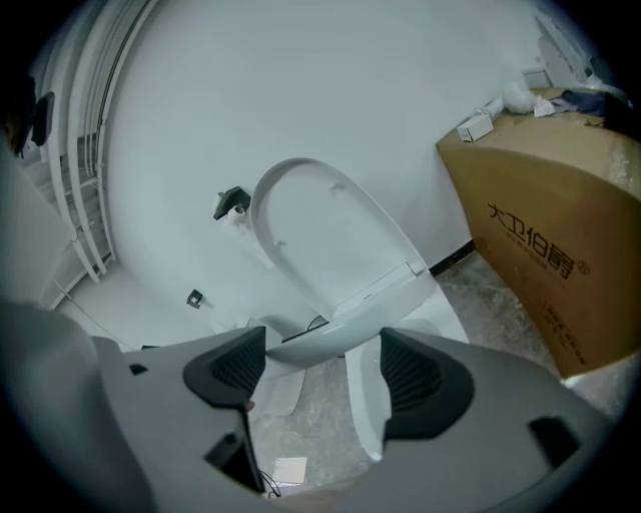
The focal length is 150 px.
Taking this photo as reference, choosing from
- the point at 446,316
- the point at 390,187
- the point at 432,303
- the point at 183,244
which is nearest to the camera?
the point at 446,316

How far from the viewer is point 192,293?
1160mm

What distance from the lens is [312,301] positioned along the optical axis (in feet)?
1.762

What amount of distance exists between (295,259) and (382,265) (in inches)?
11.28

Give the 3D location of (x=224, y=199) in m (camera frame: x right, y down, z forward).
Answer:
(-0.398, -0.233, 0.559)

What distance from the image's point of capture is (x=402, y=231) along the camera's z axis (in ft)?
1.222

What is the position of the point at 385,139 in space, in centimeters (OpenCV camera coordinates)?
(24.3, -42.5, 45.2)

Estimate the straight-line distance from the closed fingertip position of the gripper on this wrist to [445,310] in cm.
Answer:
38.0

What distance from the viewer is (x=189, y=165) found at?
1.826 feet

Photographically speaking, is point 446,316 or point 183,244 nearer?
point 446,316

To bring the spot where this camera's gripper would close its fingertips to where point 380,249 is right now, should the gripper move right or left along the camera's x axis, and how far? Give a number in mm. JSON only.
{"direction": "right", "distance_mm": 194}

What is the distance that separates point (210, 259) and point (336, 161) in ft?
3.169

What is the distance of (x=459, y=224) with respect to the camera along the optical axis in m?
0.588

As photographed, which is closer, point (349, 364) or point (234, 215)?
point (349, 364)

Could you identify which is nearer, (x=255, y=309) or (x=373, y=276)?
(x=373, y=276)

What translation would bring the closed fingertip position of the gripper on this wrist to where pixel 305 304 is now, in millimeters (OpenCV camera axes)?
(-85, 290, 918)

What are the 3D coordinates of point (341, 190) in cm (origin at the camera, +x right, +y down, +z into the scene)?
(6.0, -17.7, 39.7)

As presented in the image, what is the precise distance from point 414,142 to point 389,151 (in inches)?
4.26

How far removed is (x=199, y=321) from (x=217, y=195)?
188.5cm

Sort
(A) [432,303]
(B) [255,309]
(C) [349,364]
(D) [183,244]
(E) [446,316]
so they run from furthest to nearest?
1. (B) [255,309]
2. (D) [183,244]
3. (C) [349,364]
4. (A) [432,303]
5. (E) [446,316]

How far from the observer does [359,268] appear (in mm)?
485

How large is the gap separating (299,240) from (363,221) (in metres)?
0.206

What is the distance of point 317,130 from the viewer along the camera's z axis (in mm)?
464

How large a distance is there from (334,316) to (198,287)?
1.263 meters

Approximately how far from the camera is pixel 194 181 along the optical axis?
0.607 meters

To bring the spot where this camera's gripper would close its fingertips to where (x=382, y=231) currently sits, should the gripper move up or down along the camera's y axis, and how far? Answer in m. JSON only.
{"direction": "up", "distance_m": 0.121}

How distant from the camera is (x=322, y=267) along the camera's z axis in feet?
1.672
